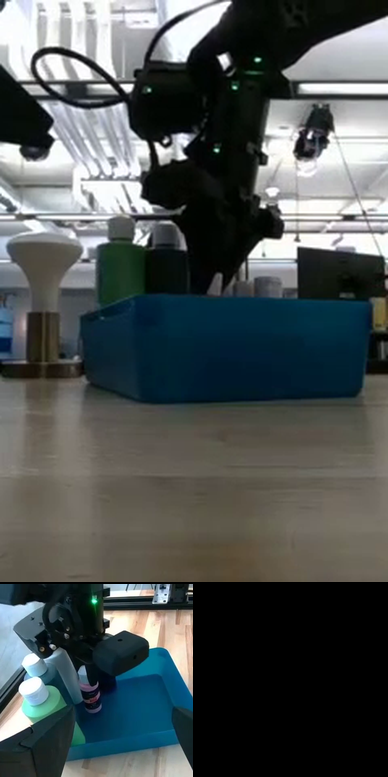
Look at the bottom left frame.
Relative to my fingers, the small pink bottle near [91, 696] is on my left.
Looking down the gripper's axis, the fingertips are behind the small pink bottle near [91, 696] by 183 millimeters.
